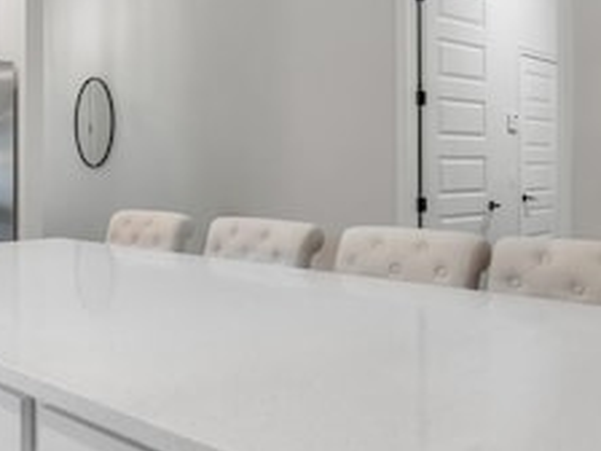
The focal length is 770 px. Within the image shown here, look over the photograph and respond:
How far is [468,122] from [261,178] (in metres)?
1.31

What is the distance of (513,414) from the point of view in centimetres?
106

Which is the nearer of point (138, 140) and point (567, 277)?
point (567, 277)

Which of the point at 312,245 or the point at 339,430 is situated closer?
the point at 339,430

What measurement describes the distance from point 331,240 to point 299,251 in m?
2.13

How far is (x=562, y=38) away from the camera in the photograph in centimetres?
398

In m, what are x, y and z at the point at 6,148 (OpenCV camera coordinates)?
(-1.59, -0.41, 3.92)

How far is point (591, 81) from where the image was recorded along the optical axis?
3.92m

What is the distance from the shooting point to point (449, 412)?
1.05 m

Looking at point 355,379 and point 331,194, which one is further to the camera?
point 331,194

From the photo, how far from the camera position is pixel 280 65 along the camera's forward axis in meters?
4.99

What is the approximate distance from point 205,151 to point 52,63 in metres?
2.18

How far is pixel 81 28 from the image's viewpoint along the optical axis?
20.9 ft

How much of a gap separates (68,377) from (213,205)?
4.36 m

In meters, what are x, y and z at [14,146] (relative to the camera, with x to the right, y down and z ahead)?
(-1.56, -0.43, 3.96)

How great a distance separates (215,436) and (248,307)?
0.79m

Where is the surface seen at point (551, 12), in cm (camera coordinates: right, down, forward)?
(172, -153, 584)

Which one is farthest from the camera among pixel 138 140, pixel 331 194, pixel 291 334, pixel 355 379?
pixel 138 140

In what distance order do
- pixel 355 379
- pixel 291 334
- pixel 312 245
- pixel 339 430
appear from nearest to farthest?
1. pixel 339 430
2. pixel 355 379
3. pixel 291 334
4. pixel 312 245

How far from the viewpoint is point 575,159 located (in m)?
3.97

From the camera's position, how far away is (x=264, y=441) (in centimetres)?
90

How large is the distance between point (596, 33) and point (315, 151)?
1.65m

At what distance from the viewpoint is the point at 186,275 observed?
2124 mm
